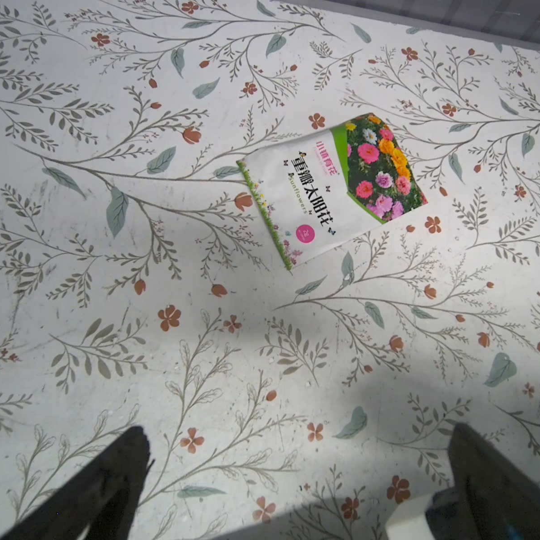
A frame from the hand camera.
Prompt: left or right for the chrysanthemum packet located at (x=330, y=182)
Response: Right.

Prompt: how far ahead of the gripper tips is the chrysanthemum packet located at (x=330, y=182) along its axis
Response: 21.3 centimetres.

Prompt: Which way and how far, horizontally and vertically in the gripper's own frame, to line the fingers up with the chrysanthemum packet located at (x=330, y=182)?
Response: Right by 3.4 centimetres / up by 3.0 centimetres.

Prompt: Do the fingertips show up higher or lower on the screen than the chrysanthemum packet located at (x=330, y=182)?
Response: Lower.

